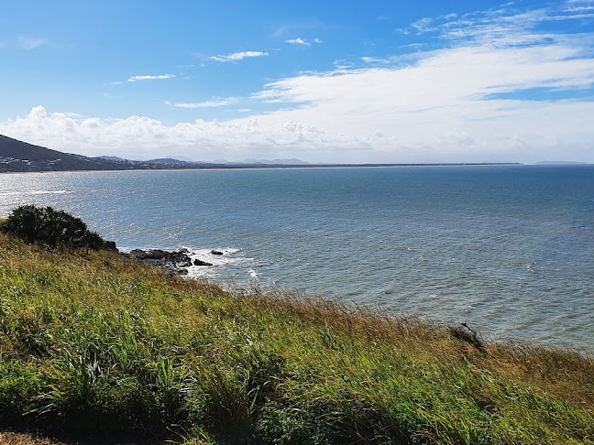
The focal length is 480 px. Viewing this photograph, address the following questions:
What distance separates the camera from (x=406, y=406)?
340 inches

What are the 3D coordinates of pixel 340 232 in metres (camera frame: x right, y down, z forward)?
(5.21, 1.19, 57.66)

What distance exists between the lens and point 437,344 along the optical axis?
18000 mm

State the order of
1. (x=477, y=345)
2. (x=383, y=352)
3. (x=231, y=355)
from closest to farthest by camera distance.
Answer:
(x=231, y=355)
(x=383, y=352)
(x=477, y=345)

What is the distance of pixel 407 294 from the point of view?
30.6 meters

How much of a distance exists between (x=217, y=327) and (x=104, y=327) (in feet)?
9.16

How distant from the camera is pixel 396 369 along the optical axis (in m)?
11.0

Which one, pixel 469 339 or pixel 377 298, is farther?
pixel 377 298

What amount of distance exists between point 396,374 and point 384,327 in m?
10.5

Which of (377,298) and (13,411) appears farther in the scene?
(377,298)

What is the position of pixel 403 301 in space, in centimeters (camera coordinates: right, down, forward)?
(641, 478, 2895)

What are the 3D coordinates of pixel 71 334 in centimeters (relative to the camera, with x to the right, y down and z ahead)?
(-496, 248, 1068)

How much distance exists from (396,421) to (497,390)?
3.12m

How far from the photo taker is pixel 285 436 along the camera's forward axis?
871cm

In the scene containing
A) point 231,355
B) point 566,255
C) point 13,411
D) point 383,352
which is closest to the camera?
point 13,411

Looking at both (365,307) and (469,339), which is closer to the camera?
(469,339)

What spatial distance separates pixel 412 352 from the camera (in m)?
14.8

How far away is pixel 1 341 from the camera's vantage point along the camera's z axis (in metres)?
10.6

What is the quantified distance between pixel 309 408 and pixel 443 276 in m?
28.0

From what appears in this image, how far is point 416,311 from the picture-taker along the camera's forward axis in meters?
27.0

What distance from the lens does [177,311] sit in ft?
49.0

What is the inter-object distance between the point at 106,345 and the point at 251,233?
48545 mm

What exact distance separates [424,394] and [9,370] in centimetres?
806
